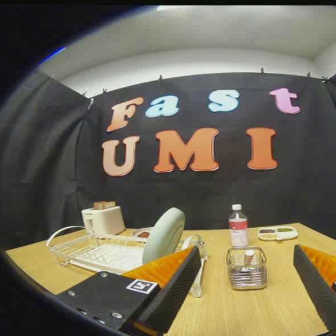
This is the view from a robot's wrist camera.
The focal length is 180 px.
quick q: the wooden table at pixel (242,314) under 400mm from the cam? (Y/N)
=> Y
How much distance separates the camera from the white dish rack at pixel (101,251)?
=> 570mm
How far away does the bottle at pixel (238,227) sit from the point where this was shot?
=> 522mm
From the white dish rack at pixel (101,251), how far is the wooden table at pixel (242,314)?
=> 519mm
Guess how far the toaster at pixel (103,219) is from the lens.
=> 737mm
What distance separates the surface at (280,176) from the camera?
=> 786mm
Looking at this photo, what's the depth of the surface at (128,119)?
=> 1163mm
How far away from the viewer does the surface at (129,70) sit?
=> 1495mm
